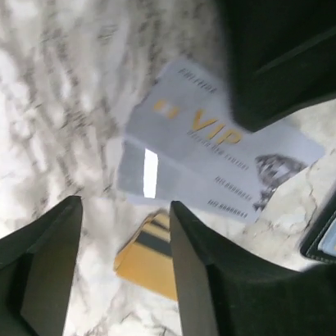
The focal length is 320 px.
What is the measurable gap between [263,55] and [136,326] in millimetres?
232

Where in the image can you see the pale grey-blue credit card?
(216, 152)

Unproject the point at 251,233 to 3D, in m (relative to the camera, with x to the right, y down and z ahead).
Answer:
(0.052, 0.041, 0.209)

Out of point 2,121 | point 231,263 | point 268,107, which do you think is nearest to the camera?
point 231,263

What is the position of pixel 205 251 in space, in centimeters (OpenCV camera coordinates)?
(1.0, 2.2, 8.7)

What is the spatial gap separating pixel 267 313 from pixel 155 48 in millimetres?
142

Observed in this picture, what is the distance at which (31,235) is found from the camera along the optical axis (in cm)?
9.3

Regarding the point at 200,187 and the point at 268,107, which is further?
the point at 200,187

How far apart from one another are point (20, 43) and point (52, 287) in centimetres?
13.1

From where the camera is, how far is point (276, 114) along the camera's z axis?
13.6 centimetres

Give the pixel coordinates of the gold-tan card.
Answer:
(151, 255)

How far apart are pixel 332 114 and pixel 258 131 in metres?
0.038

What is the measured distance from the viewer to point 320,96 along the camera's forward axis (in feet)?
0.386

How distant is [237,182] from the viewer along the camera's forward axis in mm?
187

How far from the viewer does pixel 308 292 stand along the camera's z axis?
38 millimetres

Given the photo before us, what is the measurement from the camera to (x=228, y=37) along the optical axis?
10.9 cm

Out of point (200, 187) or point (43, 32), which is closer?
point (43, 32)

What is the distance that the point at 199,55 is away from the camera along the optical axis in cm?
16.2

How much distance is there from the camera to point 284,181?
0.620 feet
